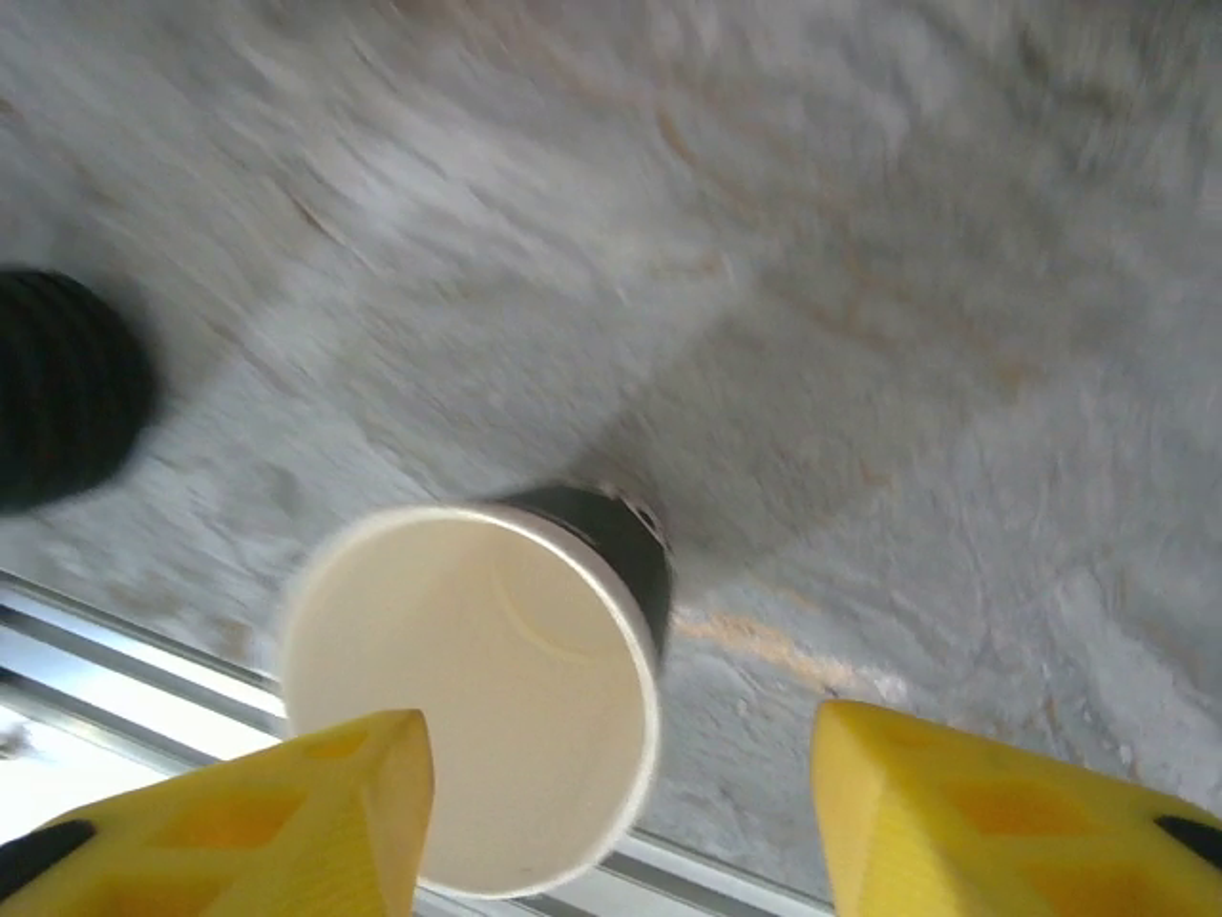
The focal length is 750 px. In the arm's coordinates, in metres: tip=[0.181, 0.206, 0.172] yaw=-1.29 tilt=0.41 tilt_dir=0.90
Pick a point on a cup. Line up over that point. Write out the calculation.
Cup: pixel (478, 698)
Where the gripper would land: (737, 513)
Error right in the image ≈ -0.070 m
Error up in the image ≈ -0.047 m
Image right, in the arm's axes = (cos(yaw), sin(yaw)) = (cos(-1.29), sin(-1.29)) = (0.277, -0.961)
Image up, in the arm's axes = (-sin(yaw), cos(yaw)) = (0.961, 0.277)
Move = error right · image right + error up · image up = -0.070 · (0.277, -0.961) + (-0.047) · (0.961, 0.277) = (-0.065, 0.054) m
Target = tip + move = (0.181, 0.206) + (-0.065, 0.054) = (0.116, 0.260) m
Distance to move = √((-0.065)² + 0.054²) = 0.085 m
Lined up already (within 0.02 m)? 0.085 ≥ 0.02, so no
